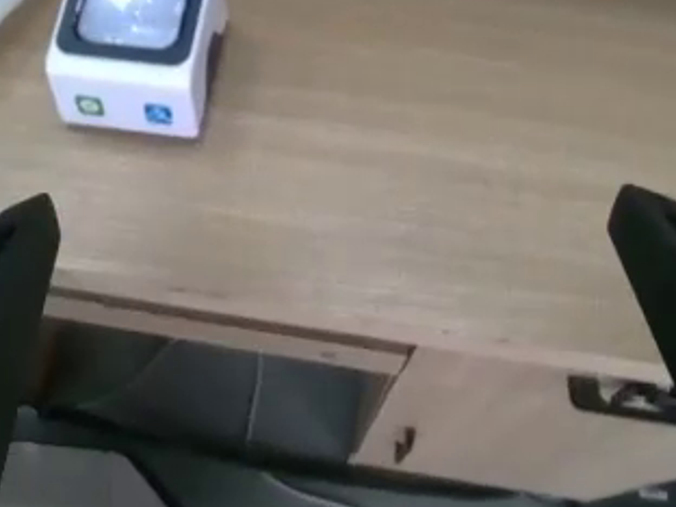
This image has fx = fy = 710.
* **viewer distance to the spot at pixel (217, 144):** 445 mm
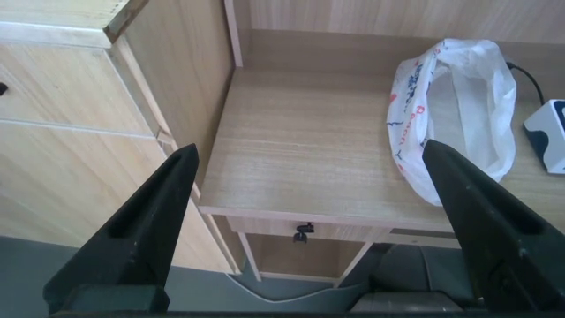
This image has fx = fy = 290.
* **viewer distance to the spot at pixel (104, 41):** 255 mm
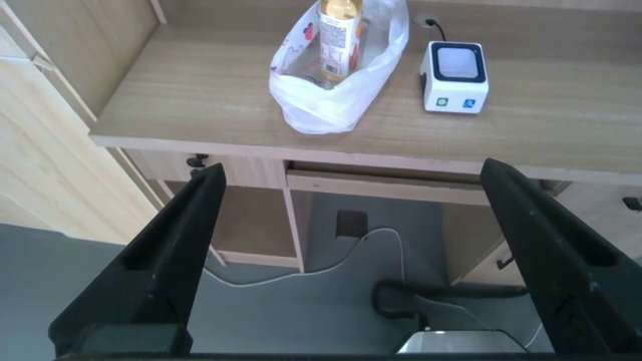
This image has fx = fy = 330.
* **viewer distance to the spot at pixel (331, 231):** 1194 mm
